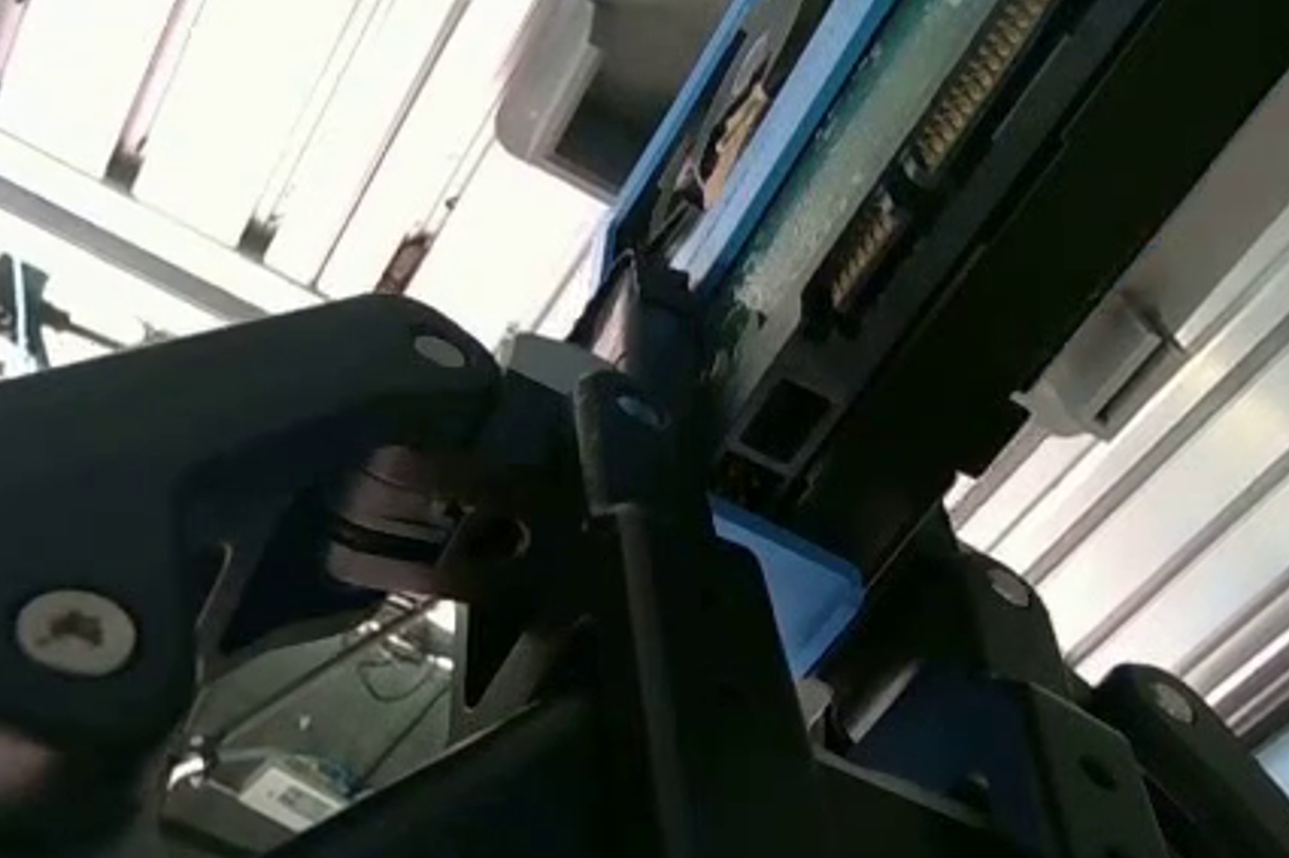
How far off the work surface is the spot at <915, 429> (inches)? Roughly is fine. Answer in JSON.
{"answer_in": 9}

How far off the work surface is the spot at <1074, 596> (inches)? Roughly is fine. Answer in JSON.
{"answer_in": 0}

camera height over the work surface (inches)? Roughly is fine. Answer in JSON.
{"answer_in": 13}

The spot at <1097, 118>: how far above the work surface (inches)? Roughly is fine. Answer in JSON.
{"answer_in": 9}

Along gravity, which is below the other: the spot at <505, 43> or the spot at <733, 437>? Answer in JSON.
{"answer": "spot at <505, 43>"}

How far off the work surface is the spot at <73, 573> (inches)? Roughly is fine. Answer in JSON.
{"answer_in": 11}

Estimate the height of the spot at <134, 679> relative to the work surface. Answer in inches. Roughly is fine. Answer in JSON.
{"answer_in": 11}

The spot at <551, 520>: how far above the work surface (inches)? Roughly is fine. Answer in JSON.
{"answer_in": 9}

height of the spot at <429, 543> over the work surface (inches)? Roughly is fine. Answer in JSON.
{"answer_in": 10}

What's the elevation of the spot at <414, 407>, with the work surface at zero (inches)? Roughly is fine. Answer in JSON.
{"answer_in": 10}

